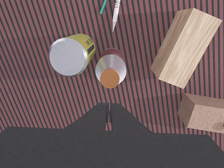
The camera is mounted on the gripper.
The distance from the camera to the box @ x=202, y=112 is 14.8in.
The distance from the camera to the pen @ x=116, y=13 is 14.5in.
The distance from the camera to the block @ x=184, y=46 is 12.4in.
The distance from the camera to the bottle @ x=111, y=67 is 10.7in.
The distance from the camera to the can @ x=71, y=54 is 11.2in.
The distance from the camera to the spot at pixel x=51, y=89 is 17.2in.
